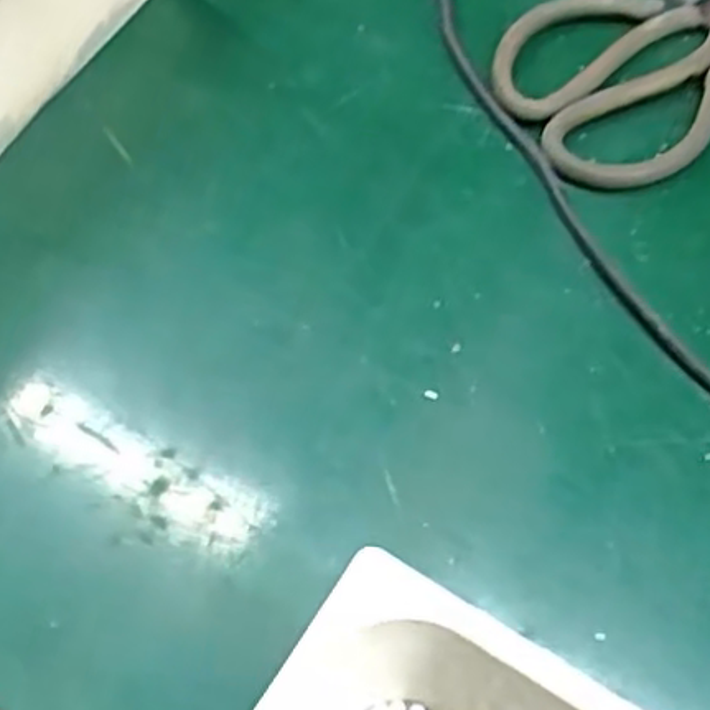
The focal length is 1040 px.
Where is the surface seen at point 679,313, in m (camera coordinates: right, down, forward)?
(0.144, -0.018, 0.458)

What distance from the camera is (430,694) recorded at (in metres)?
0.37

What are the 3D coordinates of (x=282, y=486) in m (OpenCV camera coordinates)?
(-0.031, 0.056, 0.444)

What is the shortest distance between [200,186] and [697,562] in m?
0.28

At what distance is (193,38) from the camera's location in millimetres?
534

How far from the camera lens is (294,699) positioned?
316 mm

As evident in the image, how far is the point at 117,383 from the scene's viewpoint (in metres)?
0.47

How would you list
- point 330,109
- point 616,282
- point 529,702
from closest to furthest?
point 529,702 < point 616,282 < point 330,109

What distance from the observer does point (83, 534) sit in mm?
439

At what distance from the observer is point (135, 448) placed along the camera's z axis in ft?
1.49

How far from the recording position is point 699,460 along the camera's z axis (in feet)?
1.43

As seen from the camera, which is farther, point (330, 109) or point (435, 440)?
point (330, 109)

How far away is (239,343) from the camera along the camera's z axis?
1.526ft

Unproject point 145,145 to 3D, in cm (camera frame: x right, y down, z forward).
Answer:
(-10.1, -10.1, 50.5)

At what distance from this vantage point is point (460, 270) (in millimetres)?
471

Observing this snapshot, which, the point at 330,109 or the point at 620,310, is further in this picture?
the point at 330,109

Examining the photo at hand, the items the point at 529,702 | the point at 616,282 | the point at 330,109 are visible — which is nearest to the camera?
the point at 529,702

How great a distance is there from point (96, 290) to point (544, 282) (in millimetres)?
204

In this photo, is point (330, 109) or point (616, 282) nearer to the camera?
point (616, 282)

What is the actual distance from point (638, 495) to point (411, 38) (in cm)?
25.6

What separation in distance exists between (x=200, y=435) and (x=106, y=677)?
105 mm

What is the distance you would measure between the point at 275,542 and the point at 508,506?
0.10 metres

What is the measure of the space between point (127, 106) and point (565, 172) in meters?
0.22
